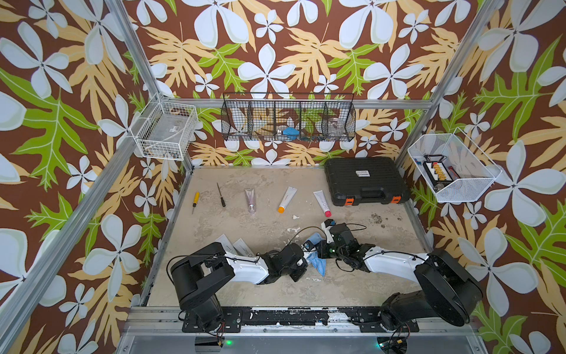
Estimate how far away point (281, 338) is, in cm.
72.5
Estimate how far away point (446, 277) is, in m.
0.502
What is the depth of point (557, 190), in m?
0.516
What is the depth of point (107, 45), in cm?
67.6
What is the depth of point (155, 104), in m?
0.897
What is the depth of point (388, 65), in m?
0.850
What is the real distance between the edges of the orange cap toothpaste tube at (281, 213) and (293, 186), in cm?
16.8
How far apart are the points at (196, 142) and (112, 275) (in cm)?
69.1
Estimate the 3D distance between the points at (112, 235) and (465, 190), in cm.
122.6
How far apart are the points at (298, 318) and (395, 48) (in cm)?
104.6
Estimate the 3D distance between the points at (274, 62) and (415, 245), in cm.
96.4
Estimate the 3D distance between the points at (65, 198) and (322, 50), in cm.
91.0
